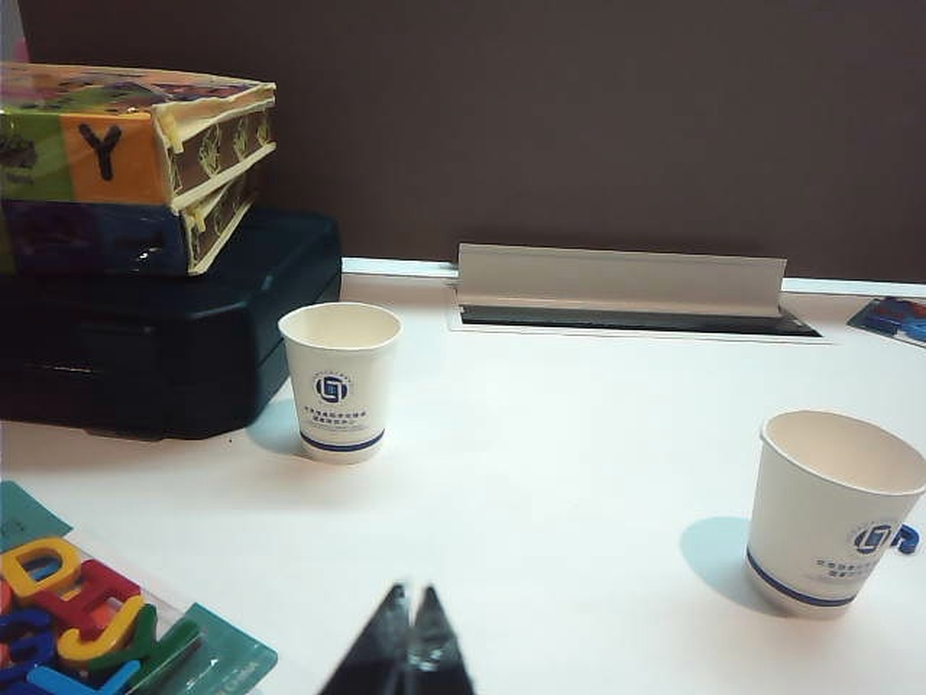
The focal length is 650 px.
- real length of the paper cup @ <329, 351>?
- 10.1 centimetres
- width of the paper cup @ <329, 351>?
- 5.7 centimetres
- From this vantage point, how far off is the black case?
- 39.8 centimetres
